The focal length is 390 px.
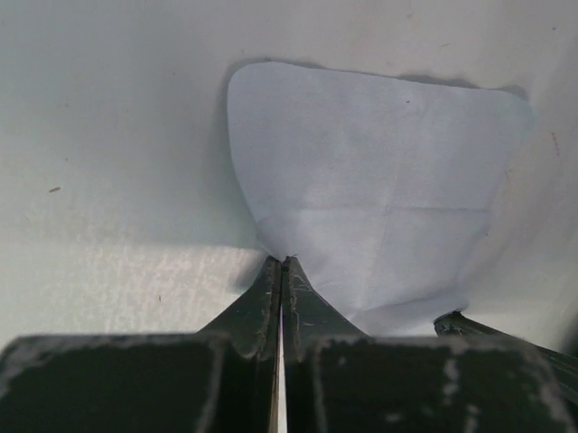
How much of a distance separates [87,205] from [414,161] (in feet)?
0.412

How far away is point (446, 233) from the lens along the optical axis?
18.8 centimetres

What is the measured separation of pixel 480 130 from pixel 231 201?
0.362 feet

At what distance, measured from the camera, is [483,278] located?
0.215 m

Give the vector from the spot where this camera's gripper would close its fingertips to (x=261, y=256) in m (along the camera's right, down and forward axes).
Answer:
(-0.009, -0.002, 0.010)

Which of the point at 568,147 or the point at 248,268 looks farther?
the point at 568,147

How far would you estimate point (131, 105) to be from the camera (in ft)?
0.386

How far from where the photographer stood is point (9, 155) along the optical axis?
11.3cm

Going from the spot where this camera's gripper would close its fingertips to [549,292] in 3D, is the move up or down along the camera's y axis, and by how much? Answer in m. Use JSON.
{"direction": "down", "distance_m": 0.030}

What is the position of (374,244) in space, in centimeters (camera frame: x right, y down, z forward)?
(3.8, 1.2, 17.6)

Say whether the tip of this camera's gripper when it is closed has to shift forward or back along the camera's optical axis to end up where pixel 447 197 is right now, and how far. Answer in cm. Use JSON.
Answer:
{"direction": "forward", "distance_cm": 2.8}

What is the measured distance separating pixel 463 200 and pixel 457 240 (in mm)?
22

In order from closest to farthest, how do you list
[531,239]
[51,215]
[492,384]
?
[492,384] < [51,215] < [531,239]

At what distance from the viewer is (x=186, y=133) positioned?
0.127 meters

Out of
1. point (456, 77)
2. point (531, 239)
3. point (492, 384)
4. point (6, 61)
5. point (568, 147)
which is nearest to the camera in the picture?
point (492, 384)

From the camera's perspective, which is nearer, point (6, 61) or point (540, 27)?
point (6, 61)

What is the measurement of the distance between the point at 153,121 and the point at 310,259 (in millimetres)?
84

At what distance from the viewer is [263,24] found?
0.120 meters

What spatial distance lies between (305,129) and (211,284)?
0.072 meters

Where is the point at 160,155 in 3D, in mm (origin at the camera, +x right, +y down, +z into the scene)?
(-42, -20, 127)

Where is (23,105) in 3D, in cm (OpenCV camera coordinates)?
(-7.5, -3.2, 10.8)

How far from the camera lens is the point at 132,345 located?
0.033 metres

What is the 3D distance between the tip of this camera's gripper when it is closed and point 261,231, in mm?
16

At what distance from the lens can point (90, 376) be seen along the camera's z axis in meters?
0.031

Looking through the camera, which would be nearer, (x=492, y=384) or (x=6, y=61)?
(x=492, y=384)

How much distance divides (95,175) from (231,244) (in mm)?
54

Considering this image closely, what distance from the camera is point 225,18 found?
0.115 m
